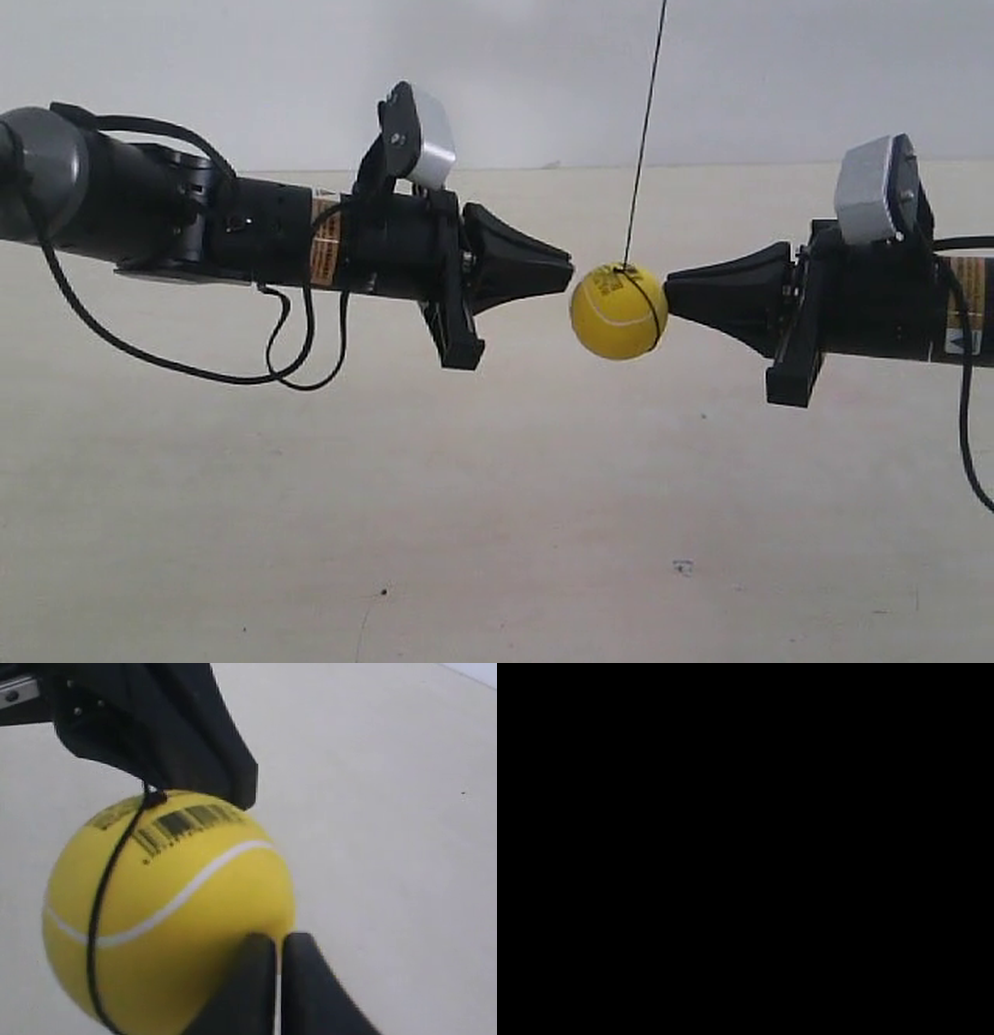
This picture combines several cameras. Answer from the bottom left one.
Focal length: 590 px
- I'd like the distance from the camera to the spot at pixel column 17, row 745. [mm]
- 529 mm
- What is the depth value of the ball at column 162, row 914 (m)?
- 0.105 m
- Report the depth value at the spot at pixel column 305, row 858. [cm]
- 36.6 cm
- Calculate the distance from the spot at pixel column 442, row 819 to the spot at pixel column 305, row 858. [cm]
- 9.8 cm
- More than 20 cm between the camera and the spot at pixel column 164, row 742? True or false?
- false
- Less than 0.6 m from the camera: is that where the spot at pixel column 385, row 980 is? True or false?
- true
